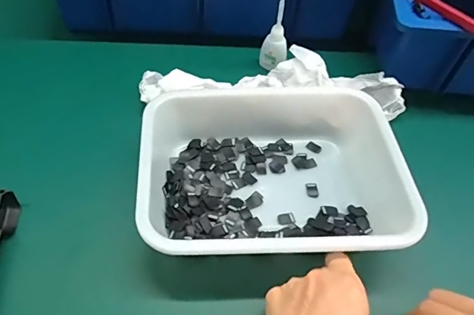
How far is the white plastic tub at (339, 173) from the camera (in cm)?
41.3
